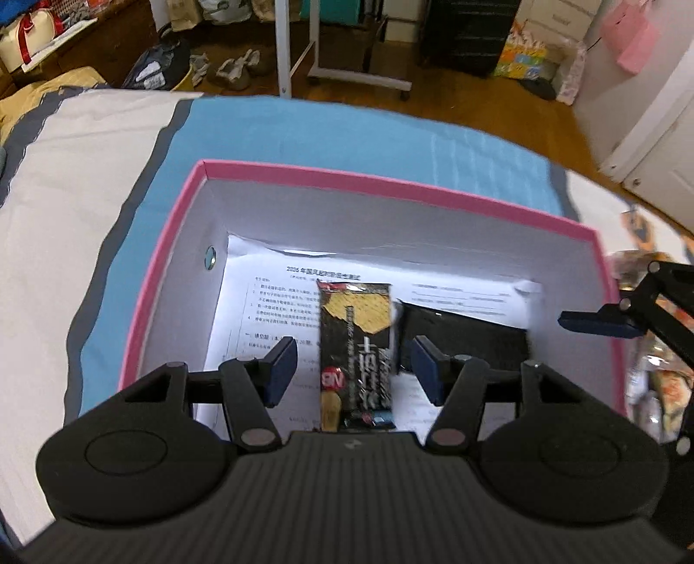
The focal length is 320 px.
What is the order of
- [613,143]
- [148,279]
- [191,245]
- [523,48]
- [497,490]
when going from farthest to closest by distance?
[523,48], [613,143], [191,245], [148,279], [497,490]

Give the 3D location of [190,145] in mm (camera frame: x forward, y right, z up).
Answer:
(334, -194, 145)

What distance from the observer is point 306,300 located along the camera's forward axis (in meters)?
0.256

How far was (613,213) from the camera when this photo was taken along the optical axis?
348 millimetres

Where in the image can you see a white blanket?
(64, 217)

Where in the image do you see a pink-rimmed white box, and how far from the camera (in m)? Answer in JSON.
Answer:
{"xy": [390, 185], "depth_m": 0.184}

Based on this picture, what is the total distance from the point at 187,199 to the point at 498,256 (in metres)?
0.225

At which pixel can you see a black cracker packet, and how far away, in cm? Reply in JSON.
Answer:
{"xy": [357, 347], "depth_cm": 23.2}

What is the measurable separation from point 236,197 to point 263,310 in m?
0.094

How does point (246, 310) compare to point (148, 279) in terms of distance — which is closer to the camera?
point (148, 279)

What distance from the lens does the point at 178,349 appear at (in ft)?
0.598

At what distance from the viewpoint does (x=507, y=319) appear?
27.1 centimetres

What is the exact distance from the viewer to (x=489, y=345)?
24.6cm

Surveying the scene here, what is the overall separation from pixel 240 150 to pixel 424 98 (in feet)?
3.308

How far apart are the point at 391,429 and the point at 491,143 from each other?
35.4cm

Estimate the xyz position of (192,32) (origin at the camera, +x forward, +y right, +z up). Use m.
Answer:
(1.109, -0.769, 1.130)

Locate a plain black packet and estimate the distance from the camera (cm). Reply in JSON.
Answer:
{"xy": [466, 336], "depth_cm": 24.7}

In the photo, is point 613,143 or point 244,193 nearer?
point 244,193

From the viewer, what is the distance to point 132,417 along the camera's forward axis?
0.057 metres

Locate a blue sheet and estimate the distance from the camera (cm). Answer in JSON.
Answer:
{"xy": [347, 135], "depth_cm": 35.1}

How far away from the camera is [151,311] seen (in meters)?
0.144

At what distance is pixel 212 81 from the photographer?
3.430 feet
